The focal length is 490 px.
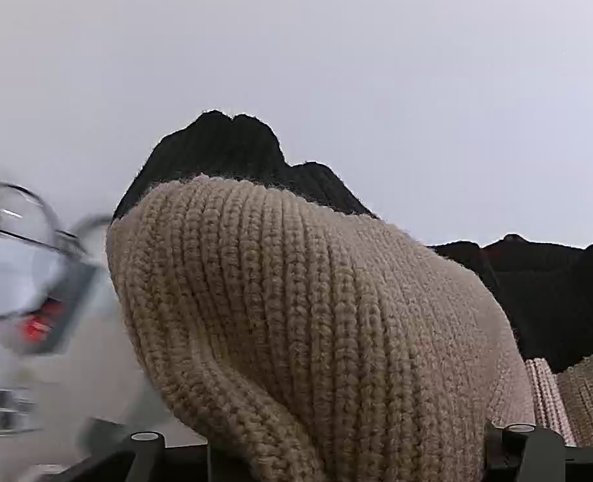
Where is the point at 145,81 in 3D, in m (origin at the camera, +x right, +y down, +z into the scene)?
(-0.172, -0.177, 0.504)

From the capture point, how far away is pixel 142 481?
3.03 inches

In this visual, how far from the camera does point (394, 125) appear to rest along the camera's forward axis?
50.9cm

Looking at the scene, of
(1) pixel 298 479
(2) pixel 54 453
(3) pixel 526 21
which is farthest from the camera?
(3) pixel 526 21

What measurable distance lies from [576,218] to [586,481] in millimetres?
546

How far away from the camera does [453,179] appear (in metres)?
0.530

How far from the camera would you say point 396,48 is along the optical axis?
47.3 cm

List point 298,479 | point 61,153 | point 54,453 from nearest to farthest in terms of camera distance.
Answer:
1. point 298,479
2. point 54,453
3. point 61,153

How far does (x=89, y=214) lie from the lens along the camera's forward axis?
57.5cm

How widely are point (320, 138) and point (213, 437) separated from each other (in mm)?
464

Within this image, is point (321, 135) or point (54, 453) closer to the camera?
point (54, 453)

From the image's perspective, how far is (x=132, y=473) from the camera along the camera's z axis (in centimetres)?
8.0

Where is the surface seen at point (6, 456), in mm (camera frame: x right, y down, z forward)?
(-236, 156, 304)

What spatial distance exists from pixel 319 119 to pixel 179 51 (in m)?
0.172

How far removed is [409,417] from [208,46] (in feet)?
1.588

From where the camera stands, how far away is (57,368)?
1.342 ft

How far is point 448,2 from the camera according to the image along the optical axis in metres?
0.445

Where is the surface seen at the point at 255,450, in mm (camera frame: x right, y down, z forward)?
(-8, 35, 77)

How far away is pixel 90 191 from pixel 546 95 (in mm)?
547

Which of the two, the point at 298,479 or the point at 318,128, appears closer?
the point at 298,479

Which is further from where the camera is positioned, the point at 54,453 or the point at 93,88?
the point at 93,88

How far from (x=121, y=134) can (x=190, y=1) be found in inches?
6.61

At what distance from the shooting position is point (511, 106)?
0.487m
